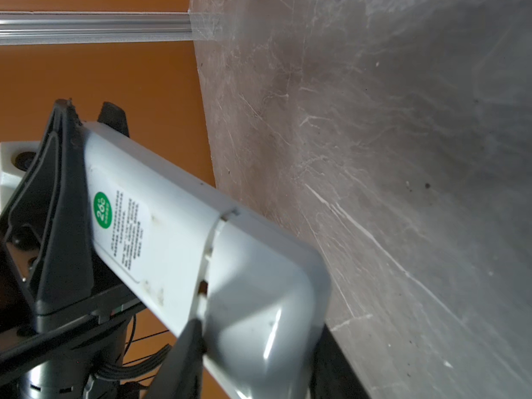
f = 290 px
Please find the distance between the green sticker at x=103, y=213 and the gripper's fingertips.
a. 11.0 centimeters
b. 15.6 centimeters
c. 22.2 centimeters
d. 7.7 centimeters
d. 7.7 centimeters
